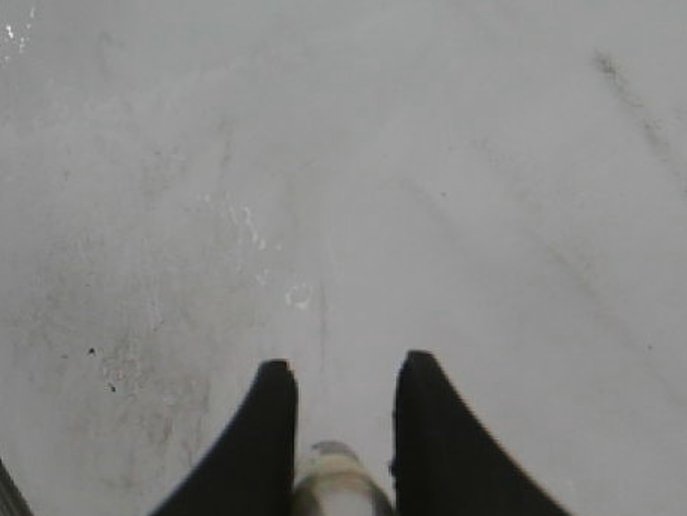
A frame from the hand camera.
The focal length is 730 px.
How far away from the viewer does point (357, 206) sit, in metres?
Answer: 0.254 metres
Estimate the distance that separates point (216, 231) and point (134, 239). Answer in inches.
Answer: 1.5 inches
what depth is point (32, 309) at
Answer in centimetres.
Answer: 30.2 centimetres
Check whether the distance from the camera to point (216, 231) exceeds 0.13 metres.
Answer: Yes
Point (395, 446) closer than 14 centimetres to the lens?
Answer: Yes
